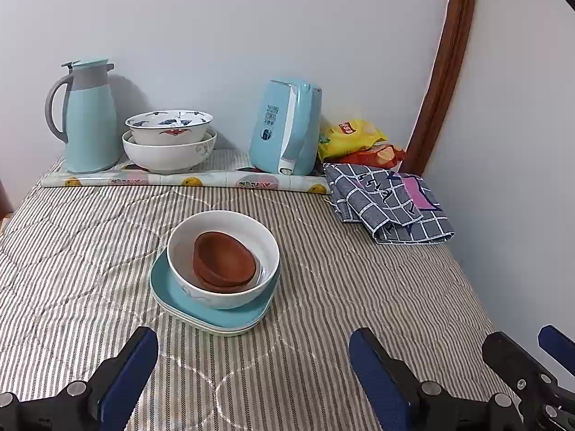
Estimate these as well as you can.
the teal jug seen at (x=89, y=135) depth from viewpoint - 45.3 centimeters.
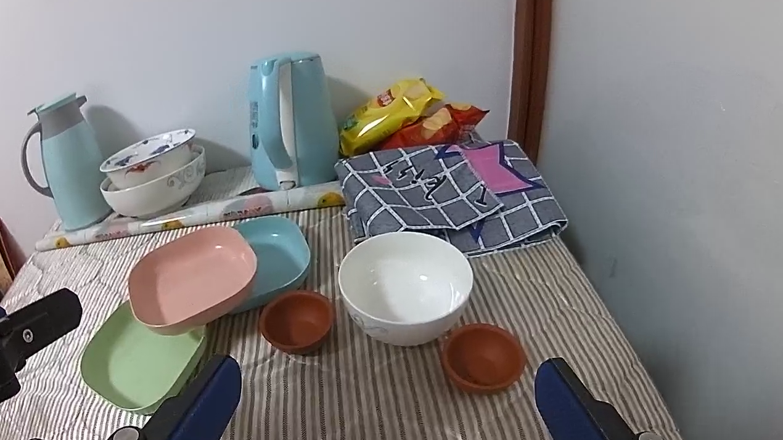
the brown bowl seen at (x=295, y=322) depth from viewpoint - 36.5 centimeters.
